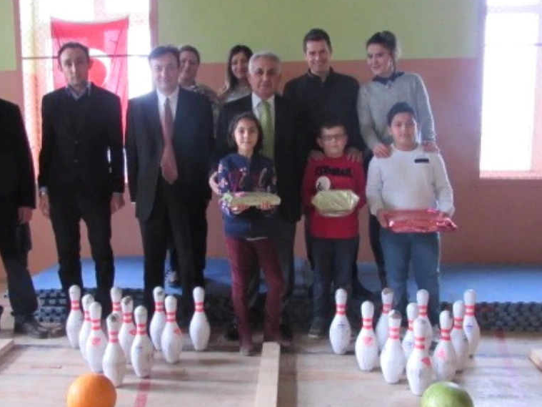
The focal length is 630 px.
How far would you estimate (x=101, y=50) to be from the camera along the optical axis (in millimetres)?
3484

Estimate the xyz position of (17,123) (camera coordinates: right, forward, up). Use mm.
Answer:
(-1060, 2577, 335)

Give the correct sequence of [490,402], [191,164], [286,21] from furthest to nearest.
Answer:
[286,21] > [191,164] > [490,402]

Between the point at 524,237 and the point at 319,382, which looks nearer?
the point at 319,382

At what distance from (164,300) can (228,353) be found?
33cm

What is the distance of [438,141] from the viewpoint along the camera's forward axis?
347cm

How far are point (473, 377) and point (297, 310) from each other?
815 millimetres

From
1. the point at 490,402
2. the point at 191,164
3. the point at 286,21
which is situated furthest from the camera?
the point at 286,21

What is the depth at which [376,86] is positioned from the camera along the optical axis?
262 centimetres

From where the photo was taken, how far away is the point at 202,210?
2.57 metres

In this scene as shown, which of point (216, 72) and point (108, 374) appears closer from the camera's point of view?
point (108, 374)

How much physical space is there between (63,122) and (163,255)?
0.67m

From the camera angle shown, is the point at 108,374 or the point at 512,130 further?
the point at 512,130

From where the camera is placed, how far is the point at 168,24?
135 inches

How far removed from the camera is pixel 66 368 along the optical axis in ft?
7.50

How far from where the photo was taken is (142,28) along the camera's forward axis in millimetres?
3501

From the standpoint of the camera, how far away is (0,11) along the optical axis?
11.4ft

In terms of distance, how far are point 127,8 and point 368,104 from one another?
1.64m

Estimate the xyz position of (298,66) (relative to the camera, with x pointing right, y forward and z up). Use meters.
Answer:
(0.15, 3.41, 0.73)

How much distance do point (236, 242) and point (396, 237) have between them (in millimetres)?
640

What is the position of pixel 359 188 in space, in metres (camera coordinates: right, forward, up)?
(0.35, 2.50, 0.06)

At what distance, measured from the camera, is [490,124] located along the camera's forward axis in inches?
138

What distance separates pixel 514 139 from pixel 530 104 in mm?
198
